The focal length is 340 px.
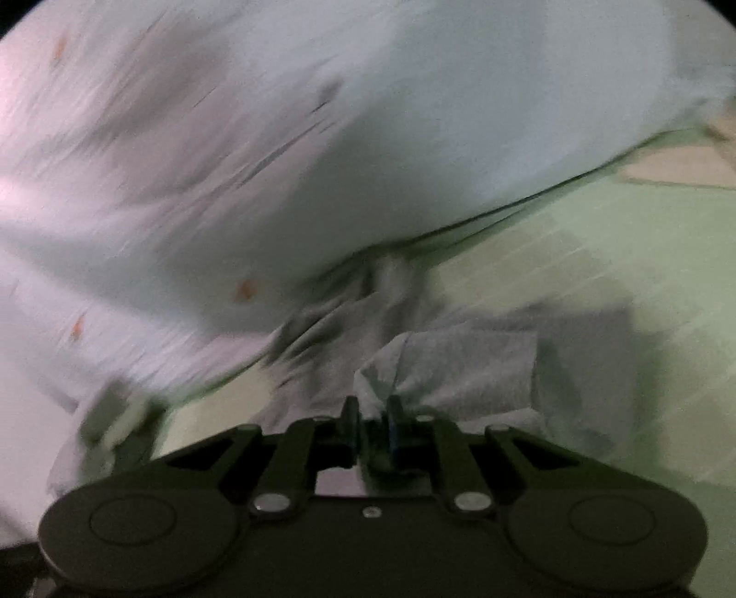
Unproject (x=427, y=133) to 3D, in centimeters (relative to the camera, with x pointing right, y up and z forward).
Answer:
(4.9, 17.9, 29.2)

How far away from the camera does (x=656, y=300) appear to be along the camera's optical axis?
0.183 meters

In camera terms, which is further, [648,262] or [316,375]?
[316,375]

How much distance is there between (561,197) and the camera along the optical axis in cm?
32.8

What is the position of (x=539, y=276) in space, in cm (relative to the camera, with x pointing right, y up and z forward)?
(14.4, 3.9, 27.6)

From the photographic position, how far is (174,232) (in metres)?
0.356

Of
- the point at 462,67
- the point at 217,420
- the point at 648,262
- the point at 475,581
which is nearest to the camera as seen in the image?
the point at 475,581

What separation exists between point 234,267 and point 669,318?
451 millimetres

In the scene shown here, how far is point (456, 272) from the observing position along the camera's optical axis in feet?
1.162

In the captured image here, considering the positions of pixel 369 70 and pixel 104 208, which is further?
pixel 104 208

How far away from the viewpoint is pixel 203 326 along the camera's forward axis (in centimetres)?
52.0

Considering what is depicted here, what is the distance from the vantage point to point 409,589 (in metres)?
0.036

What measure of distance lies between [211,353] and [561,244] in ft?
1.744

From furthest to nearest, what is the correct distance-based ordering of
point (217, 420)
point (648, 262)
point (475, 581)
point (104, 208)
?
point (217, 420) > point (104, 208) > point (648, 262) > point (475, 581)

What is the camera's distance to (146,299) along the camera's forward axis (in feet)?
1.546

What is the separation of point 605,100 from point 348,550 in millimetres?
453

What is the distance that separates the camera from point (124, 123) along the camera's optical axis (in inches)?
10.65

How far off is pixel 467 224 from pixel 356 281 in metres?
0.148

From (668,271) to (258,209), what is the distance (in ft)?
1.275

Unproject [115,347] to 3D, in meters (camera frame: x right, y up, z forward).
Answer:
(-0.510, -0.053, 0.530)

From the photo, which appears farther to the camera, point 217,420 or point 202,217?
point 217,420

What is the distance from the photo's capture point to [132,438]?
1.762 ft

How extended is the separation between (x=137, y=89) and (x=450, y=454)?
0.456 meters
